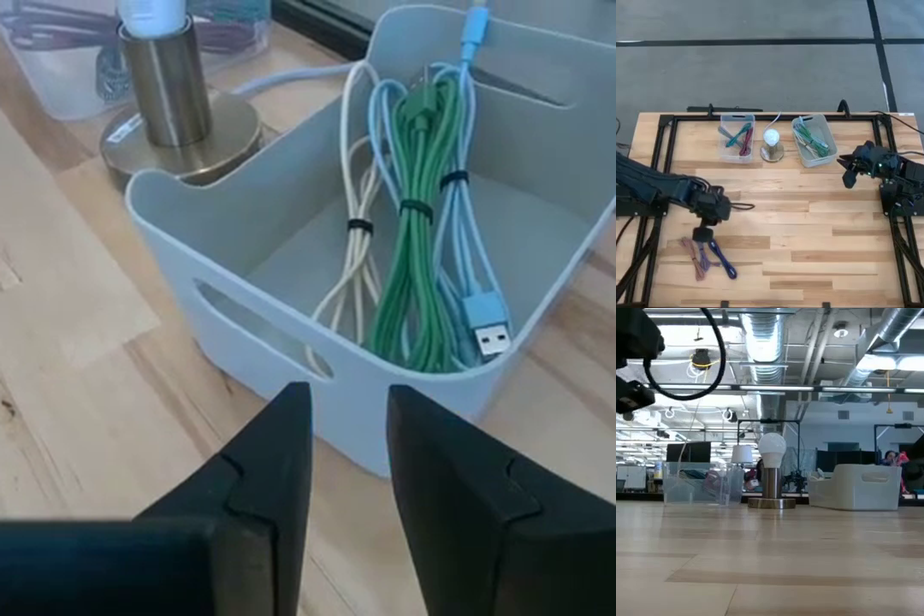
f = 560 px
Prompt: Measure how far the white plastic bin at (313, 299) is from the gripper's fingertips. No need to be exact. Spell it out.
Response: One hundred fifty-three millimetres

